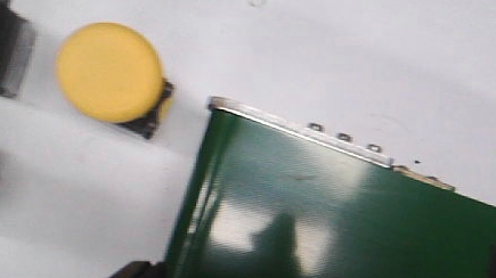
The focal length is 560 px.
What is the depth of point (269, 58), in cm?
30.5
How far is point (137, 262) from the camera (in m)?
0.110
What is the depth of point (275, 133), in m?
0.232
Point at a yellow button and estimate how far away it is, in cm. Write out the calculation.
Pixel: (110, 66)
Edges: (110, 23), (110, 121)
Span in pixels = 121 - 23 = 98 px
Physical span ≈ 3.7 cm
Depth = focal length · physical span / span in pixels = 560 · 3.7 / 98 = 21.1 cm
